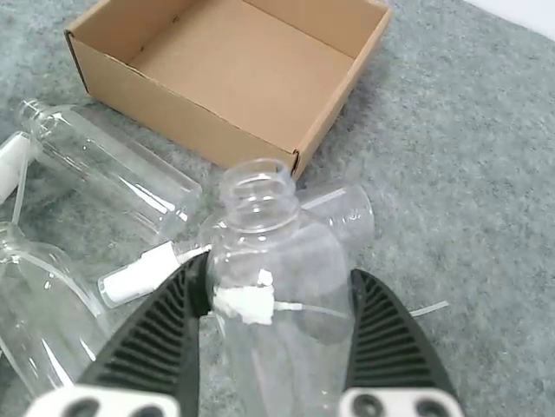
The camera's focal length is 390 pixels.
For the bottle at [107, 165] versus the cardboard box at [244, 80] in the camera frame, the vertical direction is down.
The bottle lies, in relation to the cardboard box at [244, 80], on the left side of it in the image.
